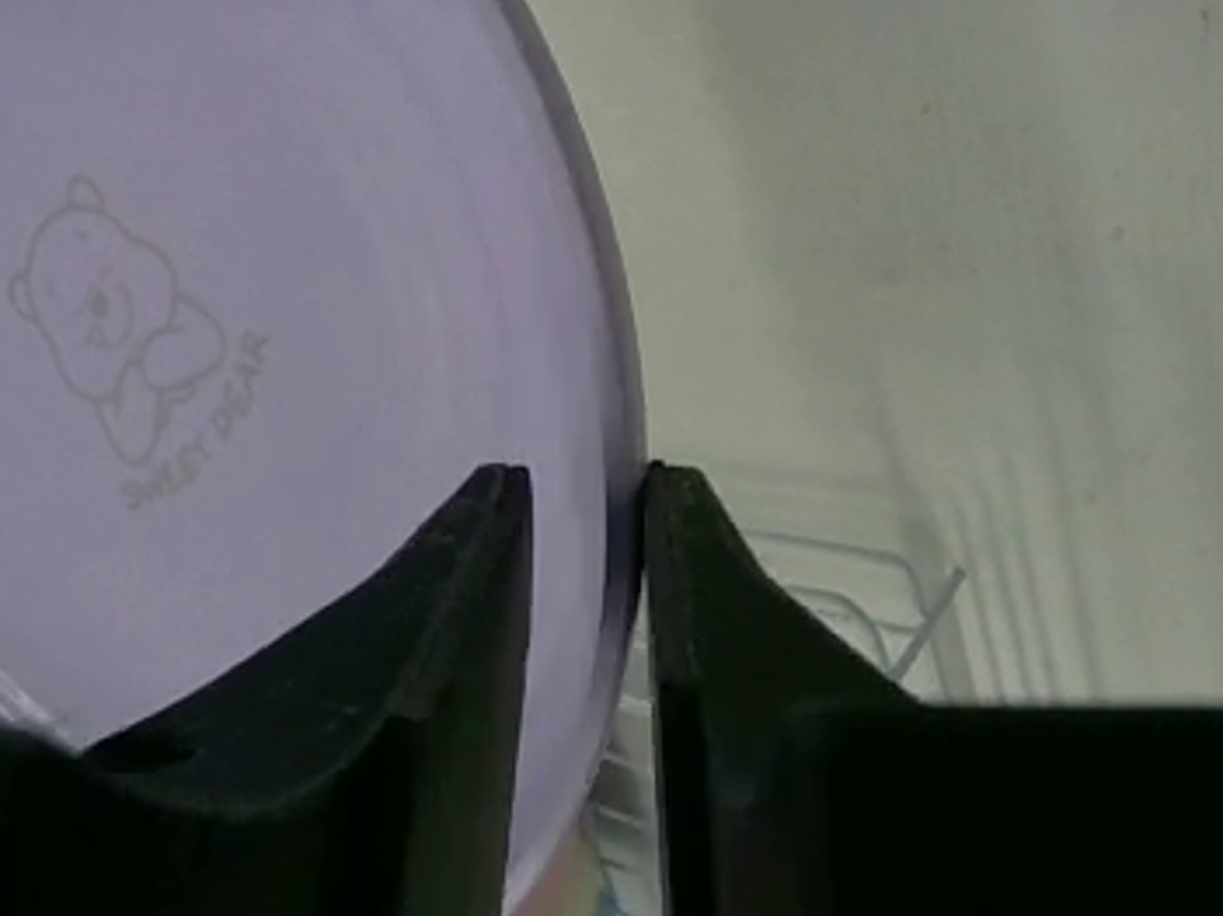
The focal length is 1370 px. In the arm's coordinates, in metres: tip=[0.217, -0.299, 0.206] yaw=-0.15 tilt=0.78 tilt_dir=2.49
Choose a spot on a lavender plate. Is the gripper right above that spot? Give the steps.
Lavender plate: pixel (81, 207)
Going straight down, the gripper lands at: (583, 496)
Offset right in the picture ≈ -0.081 m
Offset up in the picture ≈ 0.014 m
Picture right, in the arm's axes = (cos(yaw), sin(yaw)) = (cos(-0.15), sin(-0.15)) = (0.989, -0.149)
Picture up, in the arm's axes = (-sin(yaw), cos(yaw)) = (0.149, 0.989)
Move = offset right × picture right + offset up × picture up = -0.081 × (0.989, -0.149) + 0.014 × (0.149, 0.989) = (-0.078, 0.026) m
New position = tip + move = (0.217, -0.299) + (-0.078, 0.026) = (0.139, -0.273) m
Distance to move = √((-0.078)² + 0.026²) = 0.082 m
Lined up (within 0.02 m)? 0.082 ≥ 0.02, so no
